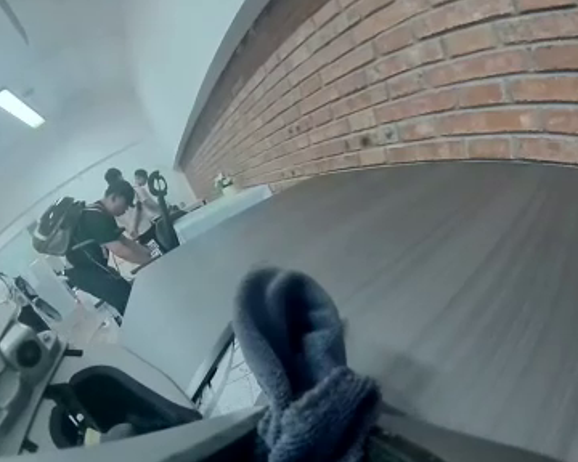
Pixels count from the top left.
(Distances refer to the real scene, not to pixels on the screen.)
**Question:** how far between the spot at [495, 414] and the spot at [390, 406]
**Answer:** 2.3 in

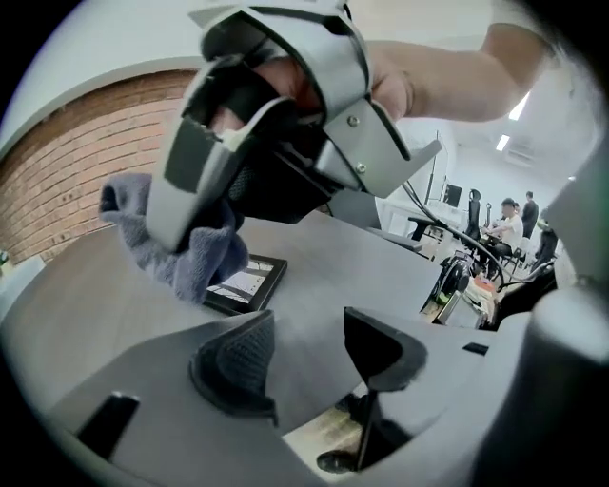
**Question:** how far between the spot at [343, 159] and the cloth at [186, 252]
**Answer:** 4.9 in

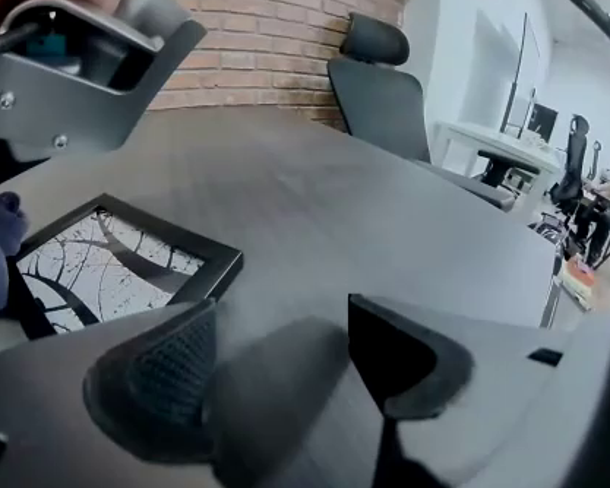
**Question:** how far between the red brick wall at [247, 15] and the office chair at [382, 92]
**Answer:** 21.3 in

